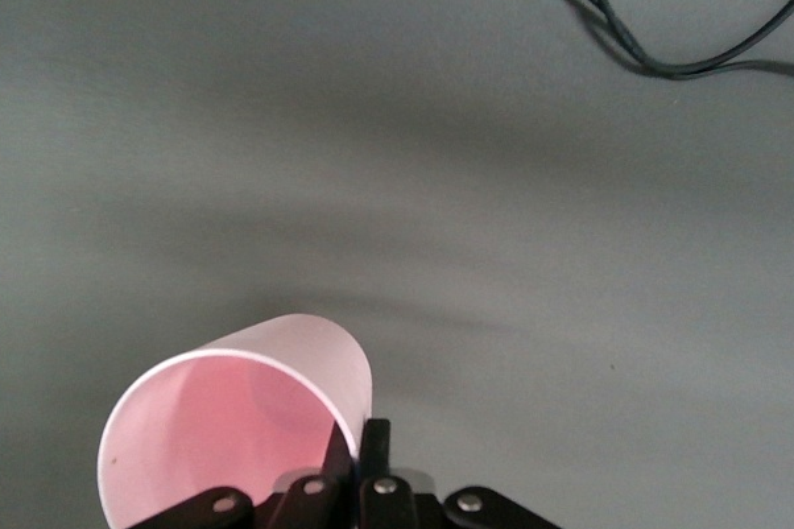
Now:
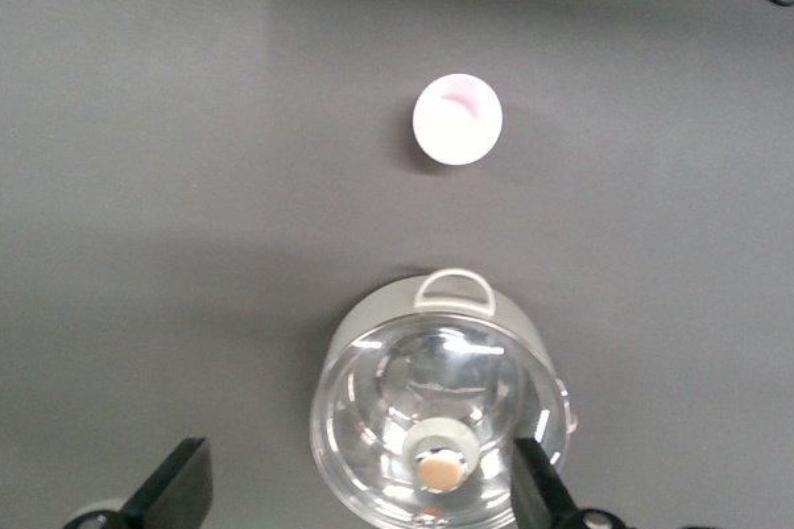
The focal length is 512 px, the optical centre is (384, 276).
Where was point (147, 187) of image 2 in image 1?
out of view
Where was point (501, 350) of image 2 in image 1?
out of view
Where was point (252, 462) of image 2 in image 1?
out of view
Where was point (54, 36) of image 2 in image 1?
out of view
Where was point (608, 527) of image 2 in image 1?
on the gripper
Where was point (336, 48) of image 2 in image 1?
[177, 207]
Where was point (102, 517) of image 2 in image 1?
on the gripper
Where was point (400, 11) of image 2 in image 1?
[291, 151]
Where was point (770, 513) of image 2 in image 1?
out of view
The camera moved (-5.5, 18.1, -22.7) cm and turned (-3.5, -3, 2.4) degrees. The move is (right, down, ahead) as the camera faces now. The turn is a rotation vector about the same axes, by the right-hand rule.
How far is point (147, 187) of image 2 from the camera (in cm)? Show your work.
In image 1: out of view, so can't triangulate
Depth ≈ 56.5 cm
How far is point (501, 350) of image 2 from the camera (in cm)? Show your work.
In image 1: out of view, so can't triangulate
Depth ≈ 52.1 cm
